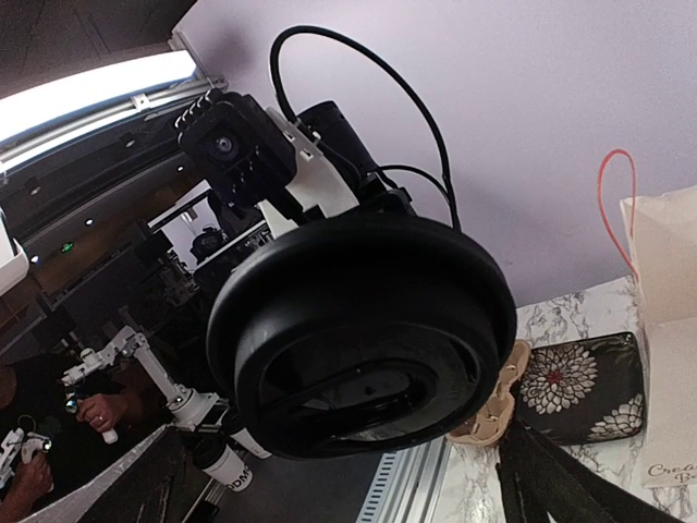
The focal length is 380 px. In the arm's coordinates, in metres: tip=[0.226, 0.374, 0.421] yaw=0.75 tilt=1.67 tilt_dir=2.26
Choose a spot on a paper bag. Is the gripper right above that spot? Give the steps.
Paper bag: at (664, 242)
Where the gripper would land: (343, 449)
Gap right in the picture: about 0.320 m
Gap up in the picture: about 0.232 m
Picture right, in the arm's axes = (cos(yaw), sin(yaw)) = (cos(0.75), sin(0.75)) = (0.732, 0.682)
Picture up, in the arm's axes = (-sin(yaw), cos(yaw)) = (-0.682, 0.732)
Move = gap right * picture right + gap up * picture up = 0.320 * (0.732, 0.682) + 0.232 * (-0.682, 0.732) = (0.076, 0.388) m
New position = tip + move = (0.226, 0.374) + (0.076, 0.388) = (0.302, 0.762) m
Length of the move = sqrt(0.076^2 + 0.388^2) = 0.395 m
Lined up (within 0.02 m)? 0.395 >= 0.02, so no
